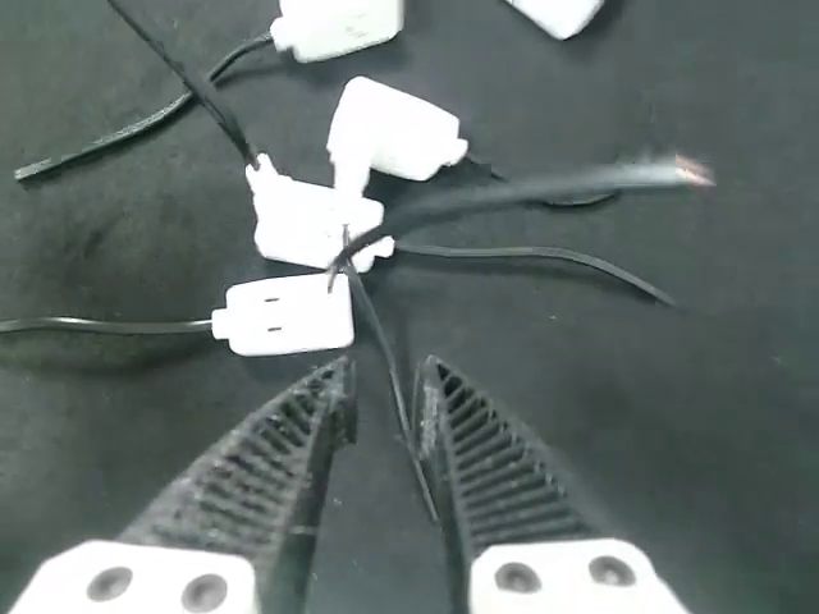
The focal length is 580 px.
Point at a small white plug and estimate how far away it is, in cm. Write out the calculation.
Position in the image: (277, 316)
Edges: (213, 323), (350, 309)
Span in pixels = √((350 - 213)² + (323 - 309)²) = 138 px
Actual span ≈ 5.5 cm
Depth = focal length · actual span / span in pixels = 580 · 5.5 / 138 = 23.1 cm
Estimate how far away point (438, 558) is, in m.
0.236
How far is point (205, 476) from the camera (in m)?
0.093
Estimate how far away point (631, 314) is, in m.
0.260
